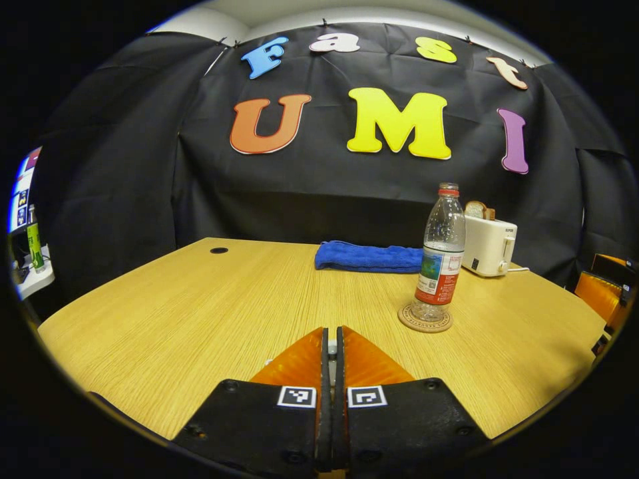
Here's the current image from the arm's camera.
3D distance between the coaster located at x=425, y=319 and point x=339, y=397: 0.240 m
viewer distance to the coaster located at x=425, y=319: 0.254 m
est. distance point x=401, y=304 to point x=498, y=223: 0.330 m
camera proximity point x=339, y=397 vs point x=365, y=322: Point x=339, y=397
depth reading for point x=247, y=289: 0.348 m
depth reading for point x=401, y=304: 0.311 m
